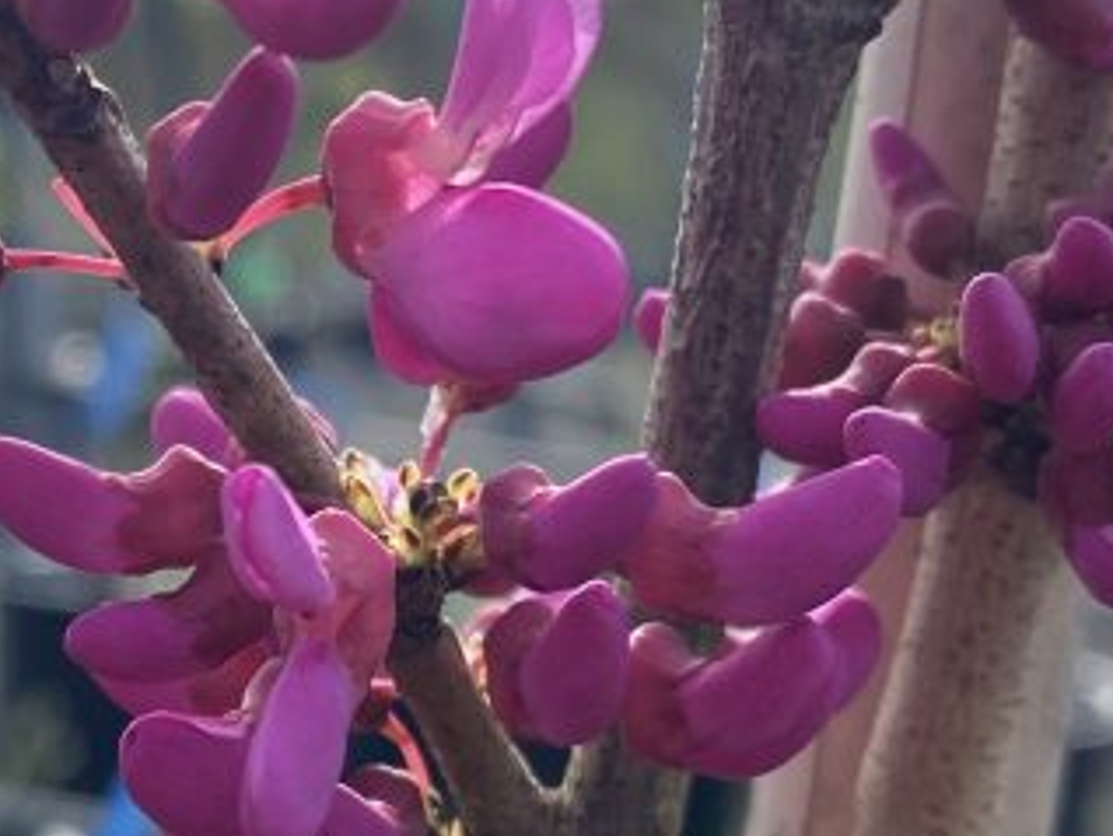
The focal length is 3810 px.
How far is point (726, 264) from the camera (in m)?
0.19
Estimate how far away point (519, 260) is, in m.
0.18
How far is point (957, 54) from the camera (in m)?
0.24
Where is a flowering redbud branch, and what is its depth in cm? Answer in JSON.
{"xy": [15, 57], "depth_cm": 17.2}
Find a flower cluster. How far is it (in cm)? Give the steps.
Location: (327, 704)
Edges: (124, 757), (883, 540)
Size in the image = √((883 - 124)² + (757 - 540)²) = 789 px
True size ≈ 3.7 cm
Distance from the camera = focal length × true size / size in the image = 3810 × 3.7 / 789 = 17.9 cm
